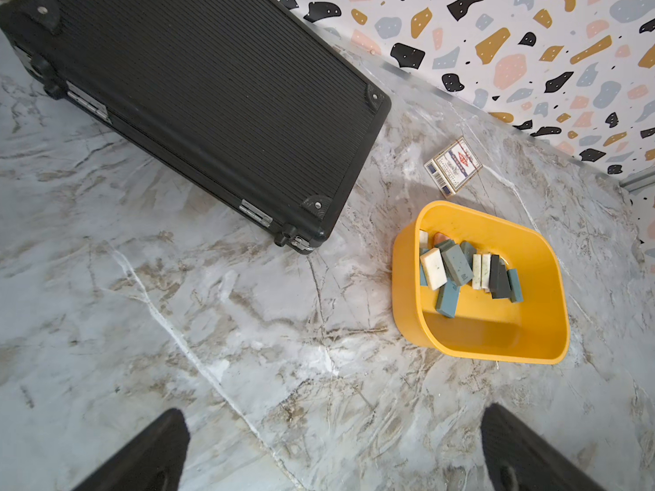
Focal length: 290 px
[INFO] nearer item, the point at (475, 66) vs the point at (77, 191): the point at (77, 191)
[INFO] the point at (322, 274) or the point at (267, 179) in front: the point at (267, 179)
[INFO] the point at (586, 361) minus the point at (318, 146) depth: 6.6 inches
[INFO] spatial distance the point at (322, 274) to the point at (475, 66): 16.8 inches
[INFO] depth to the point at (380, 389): 12.7 inches
